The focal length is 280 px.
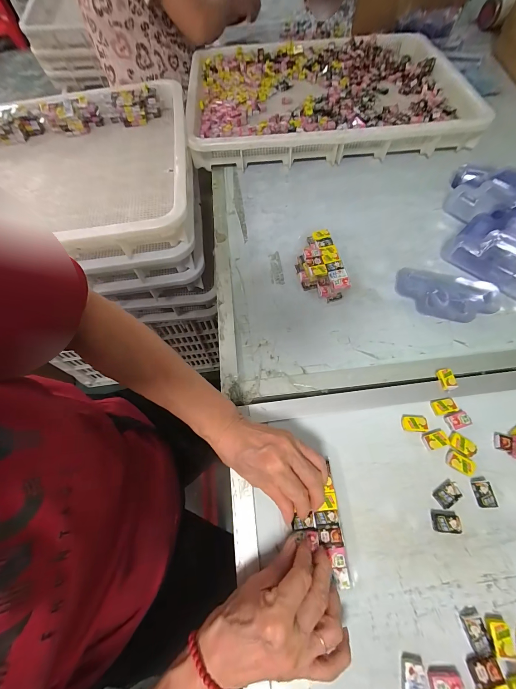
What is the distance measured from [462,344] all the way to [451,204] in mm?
279

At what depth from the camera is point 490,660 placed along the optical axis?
0.25m

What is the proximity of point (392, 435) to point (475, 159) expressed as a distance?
627 millimetres

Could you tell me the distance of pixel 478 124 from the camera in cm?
53.2

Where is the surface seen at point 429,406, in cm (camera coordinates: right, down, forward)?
(21.8, 7.9, 35.1)

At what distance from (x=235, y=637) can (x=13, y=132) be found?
0.98 m

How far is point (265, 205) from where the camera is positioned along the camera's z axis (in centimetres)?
54.9

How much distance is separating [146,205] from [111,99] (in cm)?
31.4

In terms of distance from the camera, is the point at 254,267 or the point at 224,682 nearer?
the point at 224,682

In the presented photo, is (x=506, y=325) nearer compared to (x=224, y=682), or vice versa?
(x=224, y=682)

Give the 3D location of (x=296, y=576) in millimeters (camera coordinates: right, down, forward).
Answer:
(34, 201, 240)

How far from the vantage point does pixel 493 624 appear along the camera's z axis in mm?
259

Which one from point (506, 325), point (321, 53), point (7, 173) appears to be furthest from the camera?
point (321, 53)

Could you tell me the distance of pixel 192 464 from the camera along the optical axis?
50.3 centimetres

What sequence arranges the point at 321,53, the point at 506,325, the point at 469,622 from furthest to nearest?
1. the point at 321,53
2. the point at 506,325
3. the point at 469,622

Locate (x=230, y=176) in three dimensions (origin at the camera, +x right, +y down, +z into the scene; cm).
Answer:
(-6.0, -36.8, 60.4)

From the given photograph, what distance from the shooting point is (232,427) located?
0.30 meters

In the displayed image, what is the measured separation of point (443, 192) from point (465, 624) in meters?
0.66

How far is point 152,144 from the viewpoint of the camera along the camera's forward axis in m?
0.61

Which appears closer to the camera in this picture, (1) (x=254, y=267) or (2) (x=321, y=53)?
(1) (x=254, y=267)

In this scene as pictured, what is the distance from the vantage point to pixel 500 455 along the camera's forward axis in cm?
32.3

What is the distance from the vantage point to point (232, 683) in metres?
0.22

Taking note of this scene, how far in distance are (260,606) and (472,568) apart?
223mm
